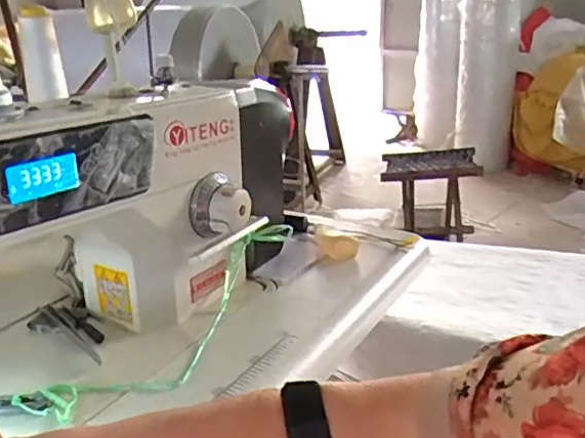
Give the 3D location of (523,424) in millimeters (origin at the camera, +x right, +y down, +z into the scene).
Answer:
(94, 83, 242)

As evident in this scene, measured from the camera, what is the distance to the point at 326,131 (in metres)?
2.23

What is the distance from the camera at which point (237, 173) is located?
0.58 meters

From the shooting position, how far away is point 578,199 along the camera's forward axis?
185.0cm

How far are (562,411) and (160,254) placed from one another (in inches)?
14.39

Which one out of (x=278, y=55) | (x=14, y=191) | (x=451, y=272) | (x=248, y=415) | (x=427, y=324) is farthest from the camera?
(x=278, y=55)

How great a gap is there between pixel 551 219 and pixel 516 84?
1.512 ft

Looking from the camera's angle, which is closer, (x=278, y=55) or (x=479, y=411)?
(x=479, y=411)

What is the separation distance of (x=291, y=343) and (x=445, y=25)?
119.3 centimetres

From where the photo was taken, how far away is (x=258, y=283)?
626mm

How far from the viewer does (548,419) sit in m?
0.24

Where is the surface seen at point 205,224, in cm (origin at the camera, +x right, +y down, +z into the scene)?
(-8.1, 0.5, 54.9)

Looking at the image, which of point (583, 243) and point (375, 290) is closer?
point (375, 290)

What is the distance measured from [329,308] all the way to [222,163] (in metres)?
0.17

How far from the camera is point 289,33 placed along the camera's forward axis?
73.22 inches

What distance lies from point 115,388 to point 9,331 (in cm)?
14.3

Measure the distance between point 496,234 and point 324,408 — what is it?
158.4 centimetres

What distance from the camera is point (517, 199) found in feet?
5.88

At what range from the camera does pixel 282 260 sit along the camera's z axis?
64.6 centimetres

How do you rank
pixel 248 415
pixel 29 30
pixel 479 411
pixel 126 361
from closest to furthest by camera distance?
1. pixel 479 411
2. pixel 248 415
3. pixel 126 361
4. pixel 29 30

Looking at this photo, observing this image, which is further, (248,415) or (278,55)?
(278,55)

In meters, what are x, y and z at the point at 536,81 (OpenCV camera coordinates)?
(0.640, -0.362, 1.567)

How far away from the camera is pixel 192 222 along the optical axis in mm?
542
